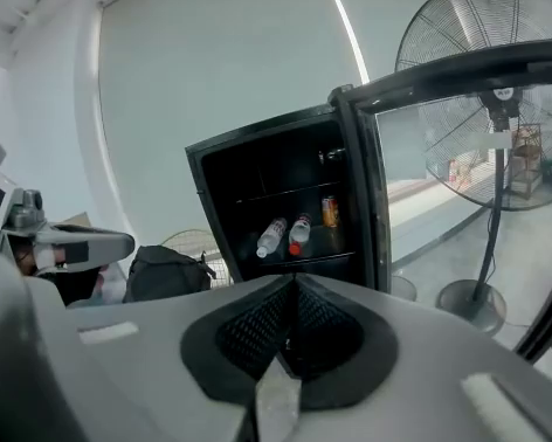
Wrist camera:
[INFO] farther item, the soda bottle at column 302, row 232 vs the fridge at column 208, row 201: The soda bottle
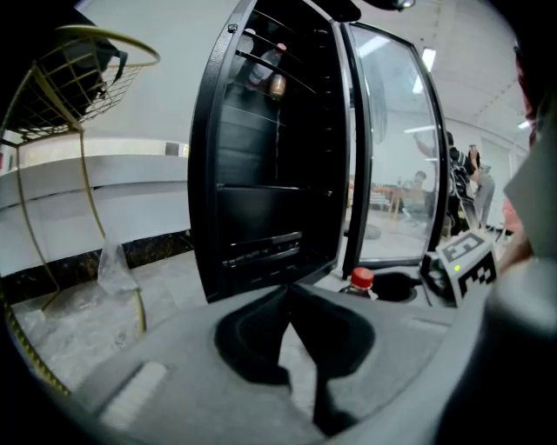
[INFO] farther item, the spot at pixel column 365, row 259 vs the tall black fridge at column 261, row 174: The tall black fridge at column 261, row 174
